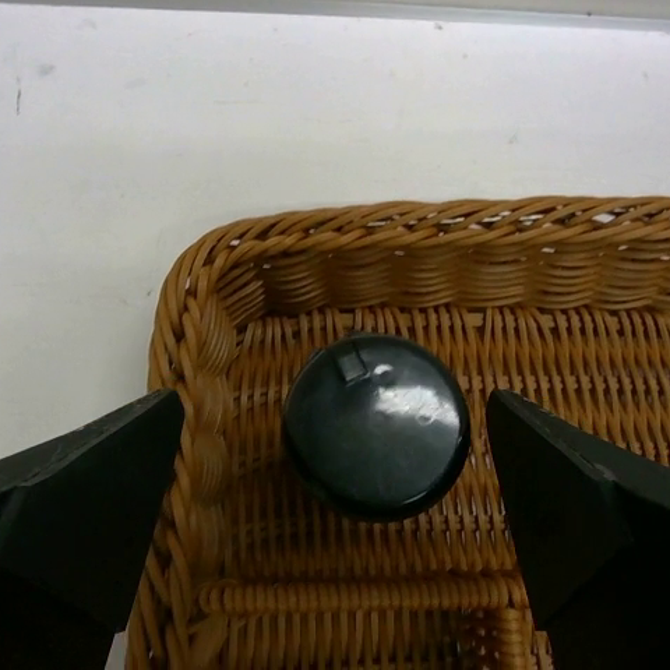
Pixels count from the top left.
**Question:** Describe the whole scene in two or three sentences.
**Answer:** A woven wicker basket with divided compartments sits on a pale, slightly marked surface. A shiny, rounded object rests in one compartment. Two dark gripper fingers reach in from the left and right edges, on either side of the object.

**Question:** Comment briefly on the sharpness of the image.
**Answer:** Slightly soft, but details are clear

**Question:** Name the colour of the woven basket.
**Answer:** Golden brown

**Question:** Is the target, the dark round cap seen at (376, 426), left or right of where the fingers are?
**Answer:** right

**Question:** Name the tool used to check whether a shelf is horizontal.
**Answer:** A spirit level

